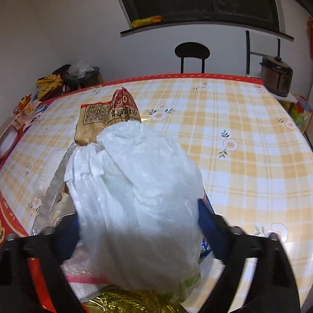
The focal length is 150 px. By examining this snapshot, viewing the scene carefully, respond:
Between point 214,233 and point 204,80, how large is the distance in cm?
46.0

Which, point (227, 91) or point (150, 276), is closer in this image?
point (150, 276)

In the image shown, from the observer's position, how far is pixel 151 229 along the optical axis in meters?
0.09

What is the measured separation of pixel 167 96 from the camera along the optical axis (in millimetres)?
391

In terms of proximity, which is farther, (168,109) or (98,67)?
(98,67)

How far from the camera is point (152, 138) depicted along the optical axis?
0.13 m

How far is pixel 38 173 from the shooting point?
32.4 centimetres

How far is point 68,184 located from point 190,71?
1.35 meters

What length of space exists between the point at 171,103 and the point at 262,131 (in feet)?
0.76

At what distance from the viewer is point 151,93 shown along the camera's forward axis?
419 mm

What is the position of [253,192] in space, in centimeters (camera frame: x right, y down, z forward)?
(15.0, 5.2, 18.7)

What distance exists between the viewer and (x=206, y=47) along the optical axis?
0.68 m

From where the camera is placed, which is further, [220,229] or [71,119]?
[71,119]

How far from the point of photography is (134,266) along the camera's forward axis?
0.08 meters

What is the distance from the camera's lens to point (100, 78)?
4.012ft

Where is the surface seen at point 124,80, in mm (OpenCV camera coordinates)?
(-123, -313, 544)

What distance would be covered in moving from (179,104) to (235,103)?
146 millimetres
